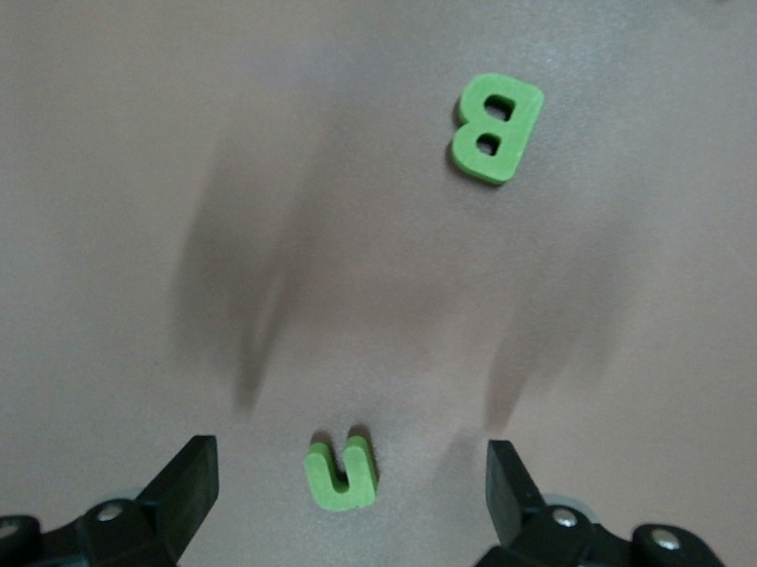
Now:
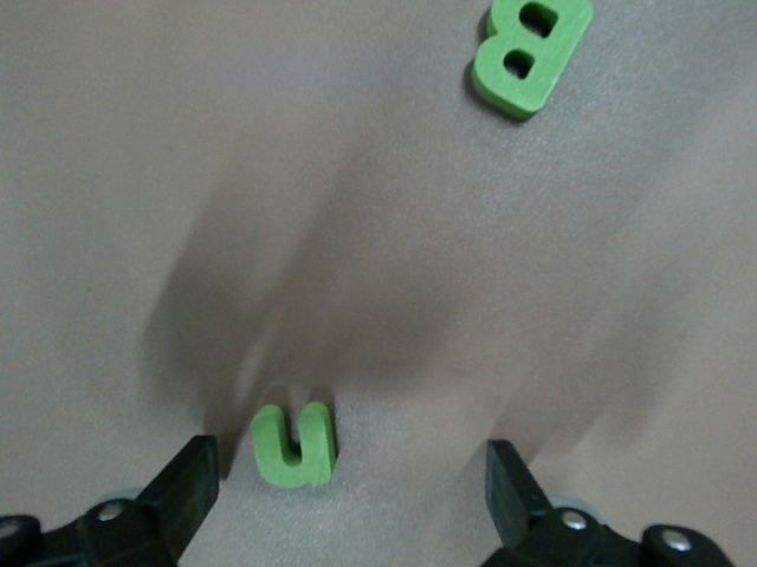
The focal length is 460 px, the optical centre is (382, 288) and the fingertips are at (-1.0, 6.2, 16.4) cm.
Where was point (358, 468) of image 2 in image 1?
[397, 488]
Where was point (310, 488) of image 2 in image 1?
[358, 509]
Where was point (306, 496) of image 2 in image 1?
[356, 517]
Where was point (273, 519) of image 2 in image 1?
[330, 539]
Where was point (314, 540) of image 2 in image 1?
[366, 554]
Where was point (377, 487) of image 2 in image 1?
[415, 502]
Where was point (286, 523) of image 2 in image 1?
[341, 542]
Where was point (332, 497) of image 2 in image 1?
[378, 515]
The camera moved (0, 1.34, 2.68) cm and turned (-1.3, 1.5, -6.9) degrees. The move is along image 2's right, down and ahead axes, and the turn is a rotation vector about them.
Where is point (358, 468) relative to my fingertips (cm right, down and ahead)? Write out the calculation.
Same point in image 1: (397, 488)
Lens distortion: small
Without the rotation = (397, 488) rotated by (1.3, -1.5, 6.9) degrees = (362, 475)
Parallax in y = 475 - 468 = 7 px, too small to triangulate
Depth by eye ≈ 14.6 cm
Right of the camera = (x - centre x) · depth / focal length = (358 - 382) · 14.6 / 460 = -0.8 cm
Down from the camera = (y - centre y) · depth / focal length = (468 - 288) · 14.6 / 460 = 5.7 cm
From the fingertips = (right, down, depth) - fingertips = (-0.8, 5.7, 14.6) - (-1.0, 6.2, 16.4) = (0.2, -0.5, -1.8) cm
Between the fingers? yes
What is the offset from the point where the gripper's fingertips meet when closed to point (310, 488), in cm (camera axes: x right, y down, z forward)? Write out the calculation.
Same point in image 1: (358, 509)
Lens distortion: small
Without the rotation = (358, 509) rotated by (1.3, -1.5, 6.9) degrees = (321, 492)
Parallax in x = 321 - 310 = 11 px
Pixels from centre = 321 - 382 = -61 px
Depth = (focal length · move right - pixels from centre · move ahead) / parallax = (460 · 0 - (-61) · 2.68) / 11 = (0 - (-163.48)) / 11 = 163.48 / 11 = 14.9 cm
Right of the camera = (x - centre x) · depth / focal length = (310 - 382) · 14.9 / 460 = -2.3 cm
Down from the camera = (y - centre y) · depth / focal length = (488 - 288) · 14.9 / 460 = 6.5 cm
From the fingertips = (right, down, depth) - fingertips = (-2.3, 6.5, 14.9) - (-1.0, 6.2, 16.4) = (-1.3, 0.3, -1.5) cm
Between the fingers? yes
